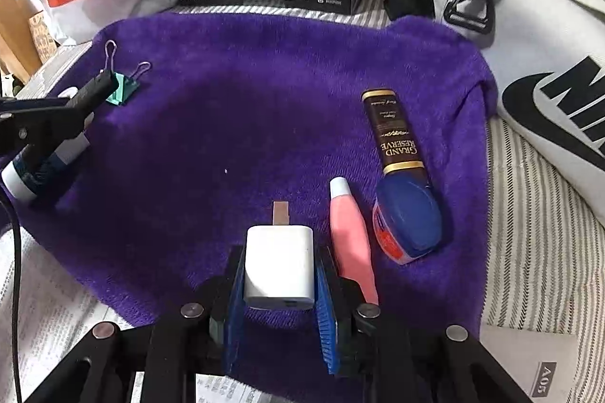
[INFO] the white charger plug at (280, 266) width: 2.5 centimeters
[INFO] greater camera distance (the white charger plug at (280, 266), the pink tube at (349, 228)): the pink tube
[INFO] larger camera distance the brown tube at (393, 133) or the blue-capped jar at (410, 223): the brown tube
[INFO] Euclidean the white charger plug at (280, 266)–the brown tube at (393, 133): 10.1 centimeters
